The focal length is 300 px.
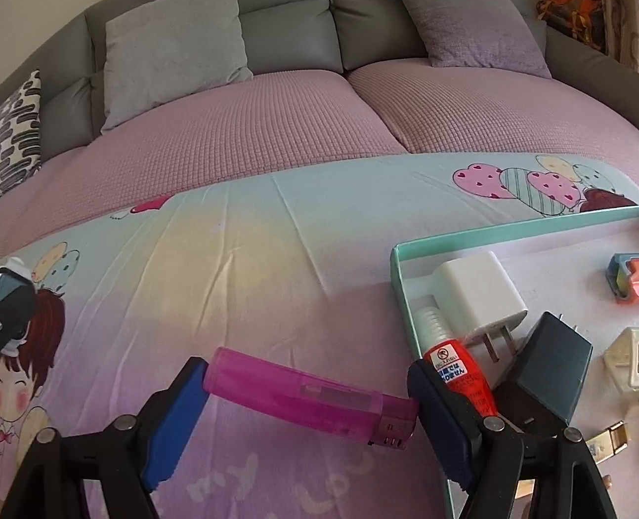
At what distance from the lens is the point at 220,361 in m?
0.102

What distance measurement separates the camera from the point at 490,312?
0.427 feet

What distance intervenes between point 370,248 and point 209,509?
0.185 m

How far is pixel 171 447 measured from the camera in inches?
2.62

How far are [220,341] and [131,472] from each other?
0.126 m

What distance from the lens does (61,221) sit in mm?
347

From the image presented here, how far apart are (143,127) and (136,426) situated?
611 mm

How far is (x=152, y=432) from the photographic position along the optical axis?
0.200ft

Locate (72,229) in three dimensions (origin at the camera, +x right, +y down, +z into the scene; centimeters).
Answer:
(-31.4, -4.5, 29.4)

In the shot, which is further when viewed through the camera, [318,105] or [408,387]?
[318,105]

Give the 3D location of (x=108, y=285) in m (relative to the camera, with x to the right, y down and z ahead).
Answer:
(-0.177, 0.019, 0.210)

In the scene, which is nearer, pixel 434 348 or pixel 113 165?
pixel 434 348

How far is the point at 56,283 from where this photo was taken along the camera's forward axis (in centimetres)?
22.1

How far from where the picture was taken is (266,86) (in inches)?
21.40

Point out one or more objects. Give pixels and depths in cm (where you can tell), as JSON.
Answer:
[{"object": "teal tray", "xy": [399, 285], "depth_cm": 15.4}, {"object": "dark adapter", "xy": [551, 365], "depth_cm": 10.3}, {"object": "white charger", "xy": [481, 298], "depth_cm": 13.6}, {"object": "red glue tube", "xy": [452, 365], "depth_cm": 12.3}, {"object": "watch", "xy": [5, 276]}, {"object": "pink lighter", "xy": [310, 389], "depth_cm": 9.7}]

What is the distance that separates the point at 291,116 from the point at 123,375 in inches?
15.10

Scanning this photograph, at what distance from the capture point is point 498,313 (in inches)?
5.08

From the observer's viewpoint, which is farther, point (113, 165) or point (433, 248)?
point (113, 165)
